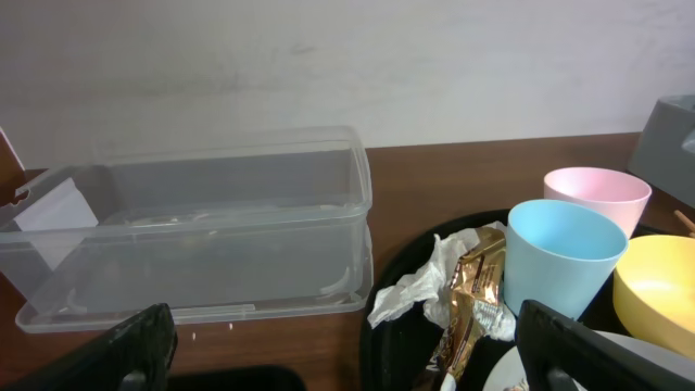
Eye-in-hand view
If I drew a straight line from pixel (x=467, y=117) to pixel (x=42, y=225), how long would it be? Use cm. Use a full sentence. As the crow flies, pixel (x=467, y=117) to pixel (x=42, y=225) is 59.3 centimeters.
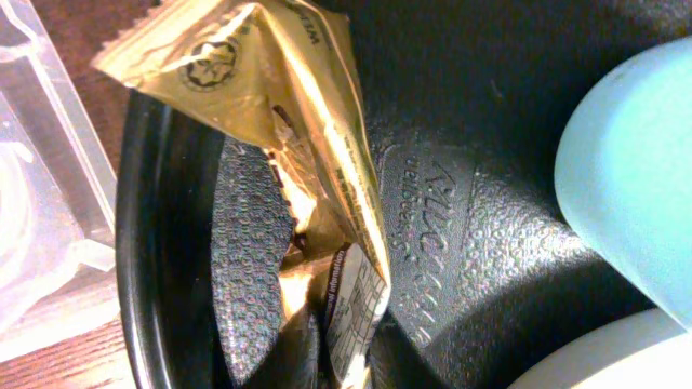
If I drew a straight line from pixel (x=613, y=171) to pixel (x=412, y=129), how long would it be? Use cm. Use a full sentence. As the crow flies, pixel (x=613, y=171) to pixel (x=412, y=129) is 4.6 centimeters.
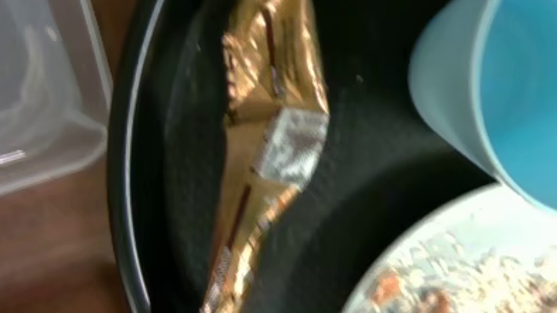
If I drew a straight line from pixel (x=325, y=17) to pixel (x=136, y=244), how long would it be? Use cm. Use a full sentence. As the crow flies, pixel (x=325, y=17) to pixel (x=136, y=244) is 11.5 centimeters.
